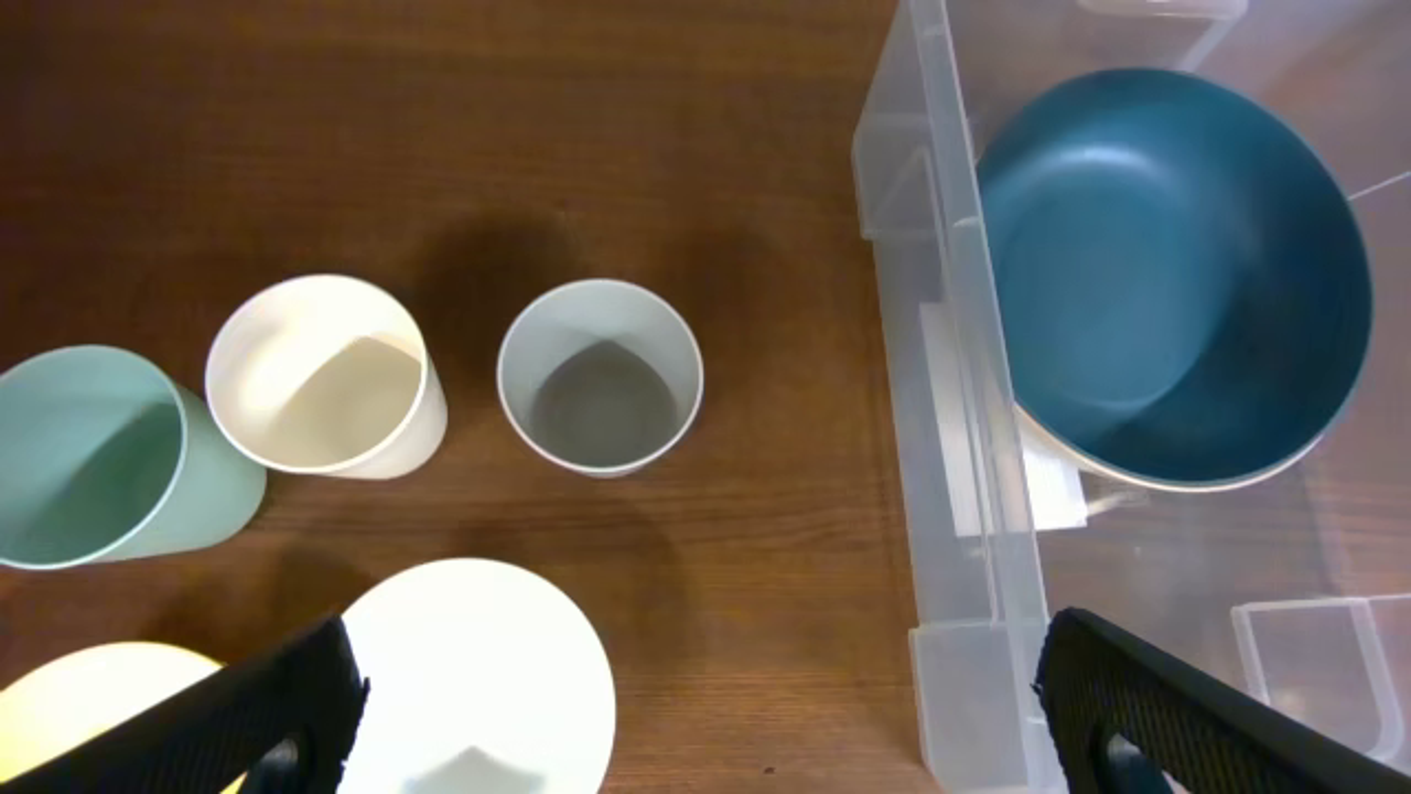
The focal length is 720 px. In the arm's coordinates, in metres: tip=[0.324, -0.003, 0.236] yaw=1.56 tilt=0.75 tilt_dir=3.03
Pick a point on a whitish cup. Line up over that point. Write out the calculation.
Whitish cup: pixel (325, 398)
Spot straight below the gripper: (652, 623)
Offset right in the picture ≈ -0.154 m
Offset up in the picture ≈ 0.096 m
Picture right, in the arm's axes = (cos(yaw), sin(yaw)) = (cos(1.56), sin(1.56)) = (0.011, 1.000)
Picture up, in the arm's axes = (-sin(yaw), cos(yaw)) = (-1.000, 0.011)
Move = offset right × picture right + offset up × picture up = -0.154 × (0.011, 1.000) + 0.096 × (-1.000, 0.011) = (-0.098, -0.153) m
Goal = tip + move = (0.324, -0.003) + (-0.098, -0.153) = (0.226, -0.156) m
Length of the move = √((-0.098)² + (-0.153)²) = 0.182 m
Lined up to begin with (within 0.02 m)? 0.182 ≥ 0.02, so no
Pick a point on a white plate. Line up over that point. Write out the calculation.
White plate: pixel (477, 649)
Spot straight below the gripper: (652, 623)
Offset right in the picture ≈ -0.077 m
Offset up in the picture ≈ -0.012 m
Picture right, in the arm's axes = (cos(yaw), sin(yaw)) = (cos(1.56), sin(1.56)) = (0.011, 1.000)
Picture up, in the arm's axes = (-sin(yaw), cos(yaw)) = (-1.000, 0.011)
Move = offset right × picture right + offset up × picture up = -0.077 × (0.011, 1.000) + (-0.012) × (-1.000, 0.011) = (0.011, -0.077) m
Goal = tip + move = (0.324, -0.003) + (0.011, -0.077) = (0.335, -0.080) m
Length of the move = √(0.011² + (-0.077)²) = 0.078 m
Lined up to begin with (within 0.02 m)? 0.078 ≥ 0.02, so no
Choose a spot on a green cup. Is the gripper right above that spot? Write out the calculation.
Green cup: pixel (128, 484)
Spot straight below the gripper: (652, 623)
Offset right in the picture ≈ -0.232 m
Offset up in the picture ≈ 0.055 m
Picture right, in the arm's axes = (cos(yaw), sin(yaw)) = (cos(1.56), sin(1.56)) = (0.011, 1.000)
Picture up, in the arm's axes = (-sin(yaw), cos(yaw)) = (-1.000, 0.011)
Move = offset right × picture right + offset up × picture up = -0.232 × (0.011, 1.000) + 0.055 × (-1.000, 0.011) = (-0.058, -0.231) m
Goal = tip + move = (0.324, -0.003) + (-0.058, -0.231) = (0.266, -0.234) m
Length of the move = √((-0.058)² + (-0.231)²) = 0.238 m
Lined up (within 0.02 m)? 0.238 ≥ 0.02, so no
